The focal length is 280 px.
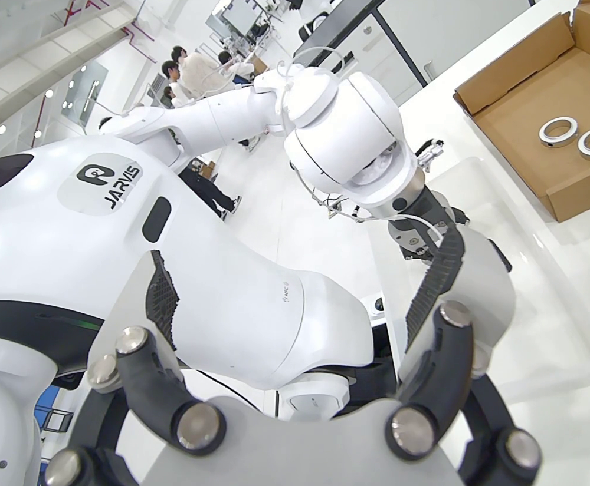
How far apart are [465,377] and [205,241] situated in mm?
371

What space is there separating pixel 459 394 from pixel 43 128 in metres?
7.267

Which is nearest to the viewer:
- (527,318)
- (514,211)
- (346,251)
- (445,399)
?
(445,399)

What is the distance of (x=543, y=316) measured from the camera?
0.315 m

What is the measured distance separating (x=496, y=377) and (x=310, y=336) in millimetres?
262

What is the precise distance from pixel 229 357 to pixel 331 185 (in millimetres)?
292

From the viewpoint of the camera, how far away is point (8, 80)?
12.787 feet

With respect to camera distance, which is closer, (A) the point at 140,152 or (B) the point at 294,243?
(A) the point at 140,152

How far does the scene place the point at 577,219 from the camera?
1.078 ft

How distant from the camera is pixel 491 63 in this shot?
461 mm

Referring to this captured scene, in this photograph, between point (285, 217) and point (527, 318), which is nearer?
point (527, 318)

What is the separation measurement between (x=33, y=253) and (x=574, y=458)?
0.555 m

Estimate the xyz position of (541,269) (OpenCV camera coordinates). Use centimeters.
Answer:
(31.7, 3.5, 33.7)

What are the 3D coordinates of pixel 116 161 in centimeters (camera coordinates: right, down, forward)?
(-21.1, -9.6, 33.9)

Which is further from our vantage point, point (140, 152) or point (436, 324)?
point (140, 152)

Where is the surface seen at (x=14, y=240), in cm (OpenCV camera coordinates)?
(-25.9, -0.3, 26.3)

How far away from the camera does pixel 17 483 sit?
0.780 ft

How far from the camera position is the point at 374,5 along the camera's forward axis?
737mm

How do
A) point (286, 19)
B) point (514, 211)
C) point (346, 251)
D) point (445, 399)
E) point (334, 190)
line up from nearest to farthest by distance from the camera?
1. point (445, 399)
2. point (334, 190)
3. point (514, 211)
4. point (346, 251)
5. point (286, 19)

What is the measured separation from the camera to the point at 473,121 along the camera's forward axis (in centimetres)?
51.5

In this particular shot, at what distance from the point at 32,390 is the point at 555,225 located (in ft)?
2.086

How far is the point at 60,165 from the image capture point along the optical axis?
0.311 m

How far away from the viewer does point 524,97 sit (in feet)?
1.518
